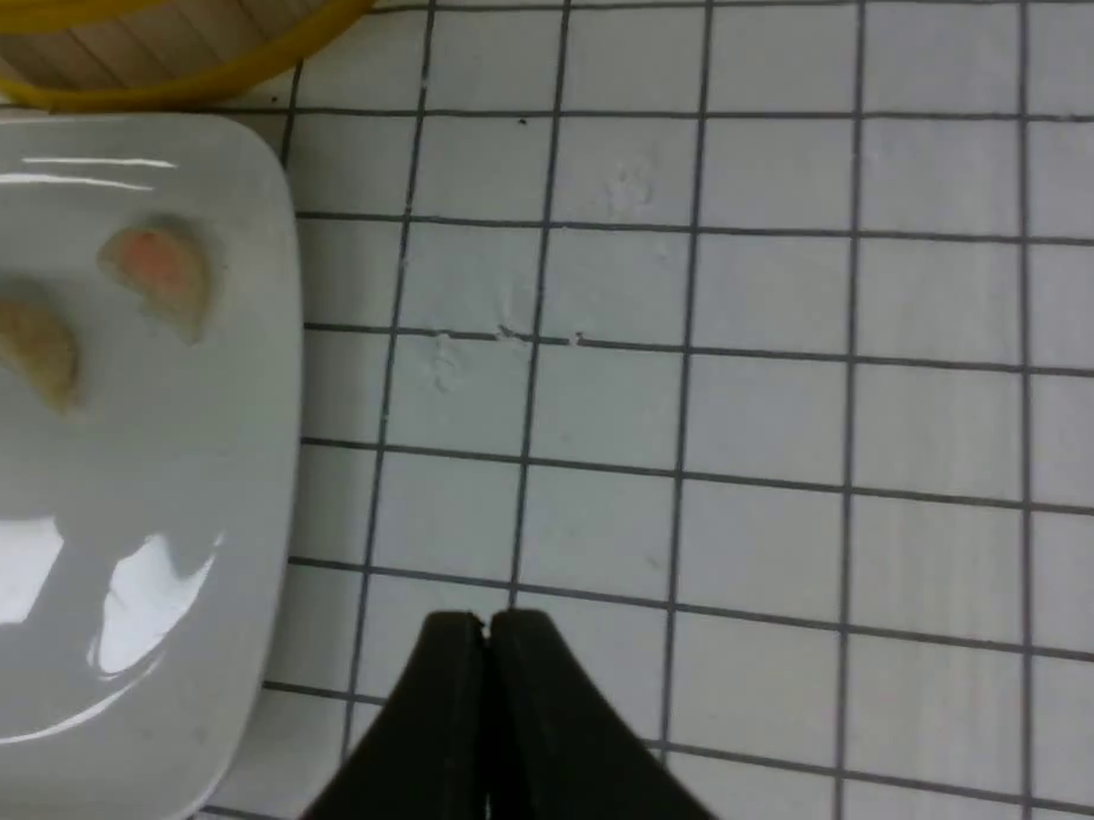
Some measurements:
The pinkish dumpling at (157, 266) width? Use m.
I'd estimate 0.04 meters.
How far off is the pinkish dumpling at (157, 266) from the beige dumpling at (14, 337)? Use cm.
Around 5 centimeters, point to point.
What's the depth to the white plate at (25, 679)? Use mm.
344 millimeters.
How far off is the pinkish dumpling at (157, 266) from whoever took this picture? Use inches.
About 14 inches from the camera.
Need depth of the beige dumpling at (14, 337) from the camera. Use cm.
That's 35 centimeters.
